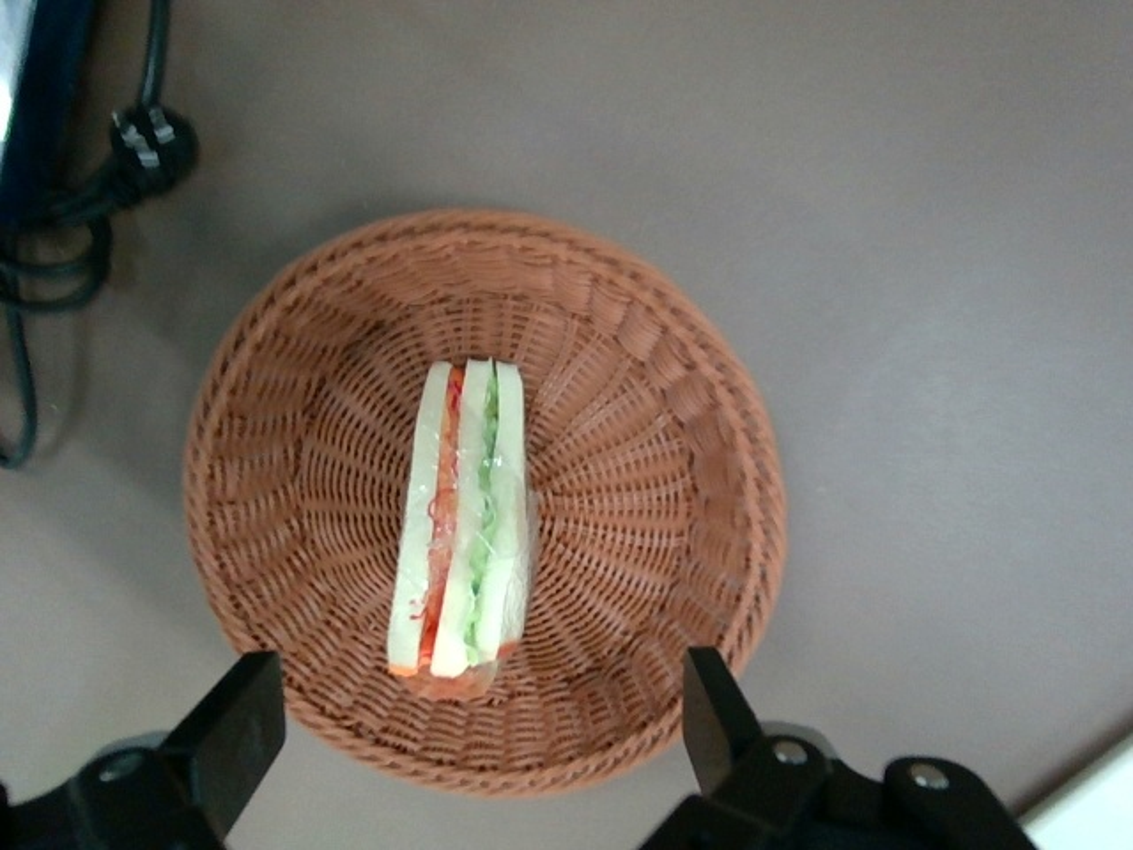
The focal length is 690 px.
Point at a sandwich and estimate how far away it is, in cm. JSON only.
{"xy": [462, 588], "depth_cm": 27.1}
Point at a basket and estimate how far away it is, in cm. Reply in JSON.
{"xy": [650, 443], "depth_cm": 35.3}
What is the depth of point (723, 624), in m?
0.33
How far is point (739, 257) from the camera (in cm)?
34.2
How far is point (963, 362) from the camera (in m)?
0.34
